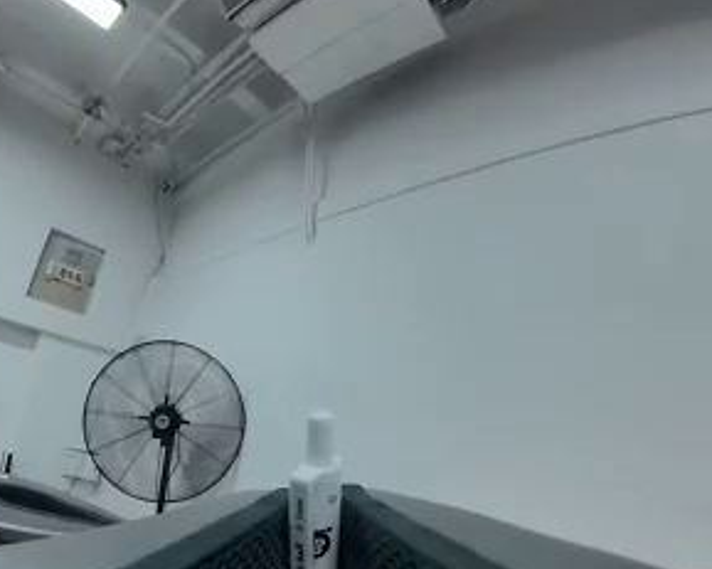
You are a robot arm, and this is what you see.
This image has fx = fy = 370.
At which pixel can you see a white marker, and how far away, in meters?
column 316, row 535, 0.09 m
Measure how far point column 121, row 402 and point column 506, row 484 are from each other. (in meters) Leave out the unit.
1.57
Relative to the camera, is point column 289, row 552 farther off than point column 407, row 474? Reply YES or NO.
NO.
